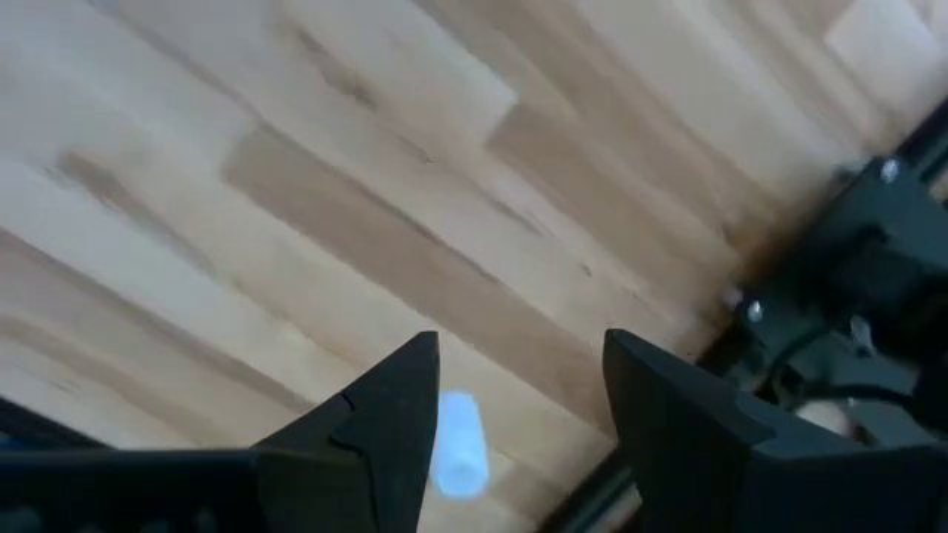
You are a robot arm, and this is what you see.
How far in the gripper's pointing direction does the white cap lie beyond the fingertips (mm)? Answer: approx. 105mm
Should the hand be moved left or right to match up with the white cap? Answer: left
From the end effector's own viewpoint, up or down to point at the white cap? Answer: down
